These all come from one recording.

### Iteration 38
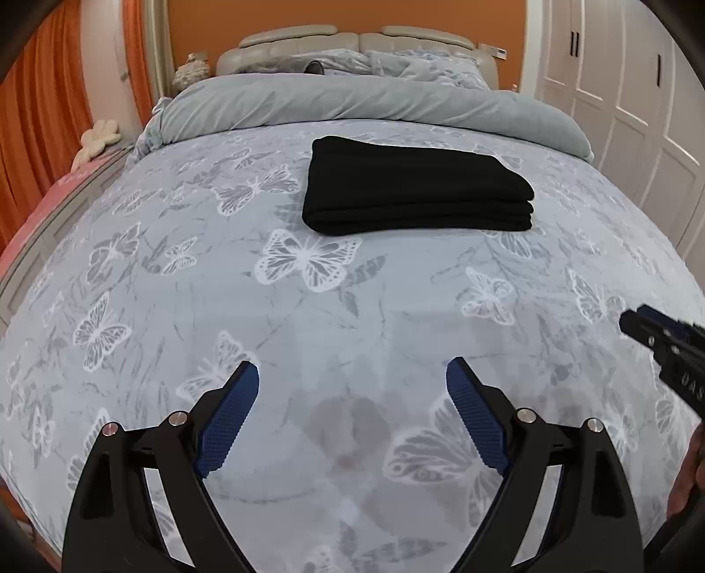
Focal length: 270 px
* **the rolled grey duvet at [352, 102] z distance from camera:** 0.70 meters

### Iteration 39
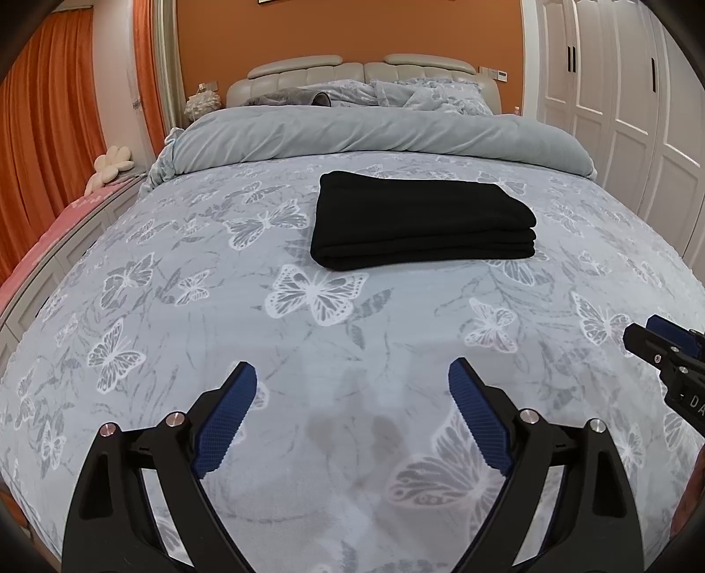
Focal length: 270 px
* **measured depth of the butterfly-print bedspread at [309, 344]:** 0.25 meters
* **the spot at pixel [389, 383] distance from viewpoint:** 0.21 meters
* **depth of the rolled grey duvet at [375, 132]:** 0.76 meters
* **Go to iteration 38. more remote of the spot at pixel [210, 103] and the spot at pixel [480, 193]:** the spot at pixel [210, 103]
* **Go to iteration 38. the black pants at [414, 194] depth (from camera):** 0.30 meters
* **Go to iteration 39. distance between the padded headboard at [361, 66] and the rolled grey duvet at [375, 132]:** 1.11 meters
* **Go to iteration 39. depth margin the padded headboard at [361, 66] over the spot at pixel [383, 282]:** 1.04 meters
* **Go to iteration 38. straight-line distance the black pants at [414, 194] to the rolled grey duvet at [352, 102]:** 0.62 meters
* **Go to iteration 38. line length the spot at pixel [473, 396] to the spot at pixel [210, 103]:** 1.07 meters
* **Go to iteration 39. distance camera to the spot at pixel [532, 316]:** 0.25 meters
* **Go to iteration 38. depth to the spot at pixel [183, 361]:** 0.20 meters
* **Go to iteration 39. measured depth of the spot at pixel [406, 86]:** 1.03 meters
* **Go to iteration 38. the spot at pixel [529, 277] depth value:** 0.26 meters
